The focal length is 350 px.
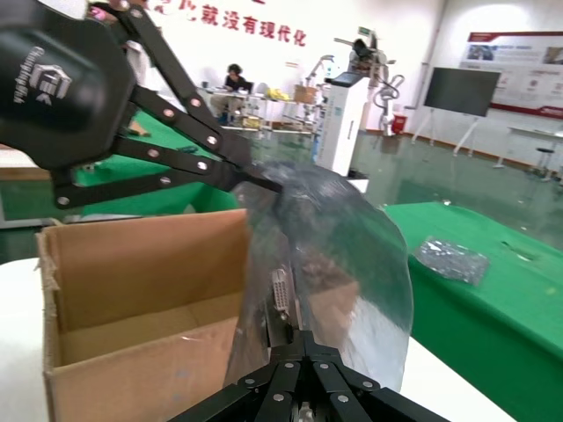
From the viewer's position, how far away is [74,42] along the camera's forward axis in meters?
0.164

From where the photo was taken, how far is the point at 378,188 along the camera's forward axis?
4.168 m

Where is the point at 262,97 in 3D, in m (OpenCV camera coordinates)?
(-0.332, -1.858, 5.509)

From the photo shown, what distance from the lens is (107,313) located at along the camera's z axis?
1.625 feet

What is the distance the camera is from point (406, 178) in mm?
4744

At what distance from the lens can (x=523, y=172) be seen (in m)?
6.028

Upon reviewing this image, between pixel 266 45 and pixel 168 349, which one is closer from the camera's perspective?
pixel 168 349

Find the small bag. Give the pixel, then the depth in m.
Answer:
(453,257), 0.923 m

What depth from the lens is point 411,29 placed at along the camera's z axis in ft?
21.705

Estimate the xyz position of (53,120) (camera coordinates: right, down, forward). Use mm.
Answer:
(-111, -45, 165)

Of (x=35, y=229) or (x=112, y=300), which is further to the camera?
(x=35, y=229)

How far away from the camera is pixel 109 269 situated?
0.473 m

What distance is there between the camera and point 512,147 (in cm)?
621.1

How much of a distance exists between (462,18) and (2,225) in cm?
787.3

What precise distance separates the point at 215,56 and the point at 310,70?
1.657 metres

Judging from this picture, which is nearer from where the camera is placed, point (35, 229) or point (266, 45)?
point (35, 229)

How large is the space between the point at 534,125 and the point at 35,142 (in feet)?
24.572

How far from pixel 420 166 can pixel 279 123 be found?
2372 mm

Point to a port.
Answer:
[280, 300]
